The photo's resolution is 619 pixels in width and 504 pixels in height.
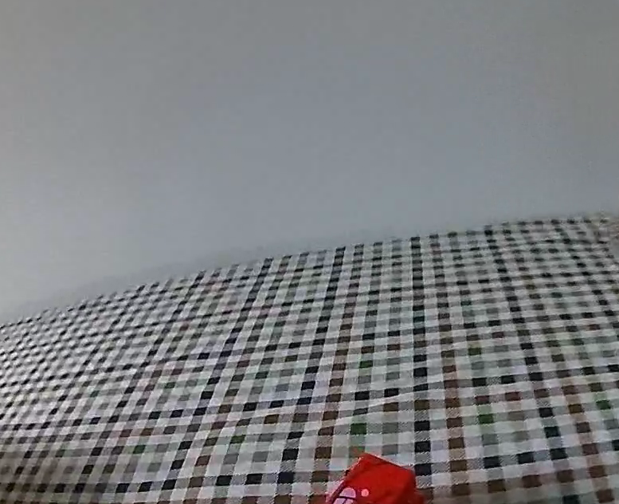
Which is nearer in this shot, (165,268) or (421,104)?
(421,104)

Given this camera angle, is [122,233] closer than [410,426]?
No

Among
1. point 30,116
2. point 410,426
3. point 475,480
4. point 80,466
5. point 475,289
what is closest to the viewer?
point 475,480

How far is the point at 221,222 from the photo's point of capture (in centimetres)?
38.7

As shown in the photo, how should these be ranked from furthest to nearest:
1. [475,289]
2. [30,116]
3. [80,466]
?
1. [30,116]
2. [475,289]
3. [80,466]

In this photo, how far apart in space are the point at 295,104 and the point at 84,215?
7.82 inches

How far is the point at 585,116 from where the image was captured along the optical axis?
12.73 inches

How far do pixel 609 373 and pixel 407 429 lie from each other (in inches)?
4.04

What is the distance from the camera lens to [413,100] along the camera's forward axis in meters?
0.338

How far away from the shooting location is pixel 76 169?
37.8 centimetres

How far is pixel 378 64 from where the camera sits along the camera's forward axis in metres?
0.330

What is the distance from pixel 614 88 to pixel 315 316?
0.282 m

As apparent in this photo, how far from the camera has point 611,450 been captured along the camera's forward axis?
0.505ft

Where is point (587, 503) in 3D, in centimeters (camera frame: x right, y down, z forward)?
(9.8, 8.7, 13.5)

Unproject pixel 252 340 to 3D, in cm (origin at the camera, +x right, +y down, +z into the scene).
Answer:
(-3.4, 5.1, 28.4)

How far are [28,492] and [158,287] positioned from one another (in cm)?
20.8

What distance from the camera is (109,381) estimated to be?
281mm

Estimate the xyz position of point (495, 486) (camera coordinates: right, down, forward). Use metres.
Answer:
(0.067, 0.085, 0.155)

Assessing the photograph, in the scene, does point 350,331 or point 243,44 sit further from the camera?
point 243,44

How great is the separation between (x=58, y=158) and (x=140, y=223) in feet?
0.320

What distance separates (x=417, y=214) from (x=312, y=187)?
0.082 m

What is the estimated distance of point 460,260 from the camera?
325 mm

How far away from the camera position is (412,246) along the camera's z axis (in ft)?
1.166
